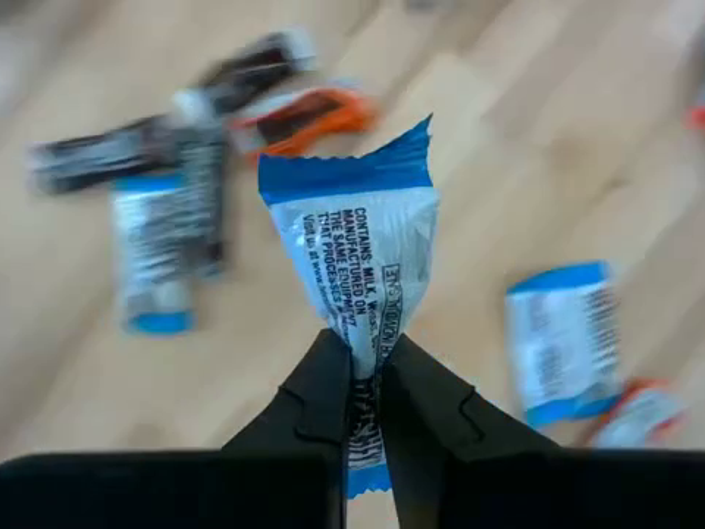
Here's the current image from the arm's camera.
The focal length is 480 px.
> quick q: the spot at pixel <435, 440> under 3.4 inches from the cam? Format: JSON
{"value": true}
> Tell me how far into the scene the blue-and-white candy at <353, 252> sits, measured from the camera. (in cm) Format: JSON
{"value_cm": 9.0}
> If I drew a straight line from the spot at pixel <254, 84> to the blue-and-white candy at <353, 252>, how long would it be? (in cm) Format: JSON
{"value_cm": 21.0}
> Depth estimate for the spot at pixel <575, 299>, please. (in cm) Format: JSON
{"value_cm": 29.0}
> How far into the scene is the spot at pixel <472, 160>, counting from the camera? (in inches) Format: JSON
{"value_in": 11.6}
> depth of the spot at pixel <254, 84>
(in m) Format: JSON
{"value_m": 0.267}
